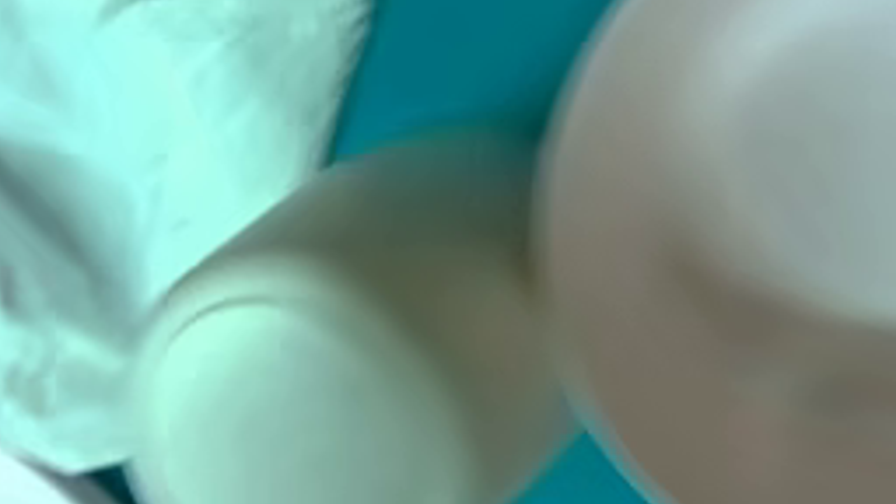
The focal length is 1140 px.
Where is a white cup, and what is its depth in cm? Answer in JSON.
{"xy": [351, 418], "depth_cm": 15.7}
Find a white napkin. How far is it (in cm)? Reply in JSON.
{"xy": [50, 120], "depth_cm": 24.5}
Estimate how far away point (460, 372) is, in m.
0.159
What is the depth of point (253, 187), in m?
0.233
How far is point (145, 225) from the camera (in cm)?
24.4
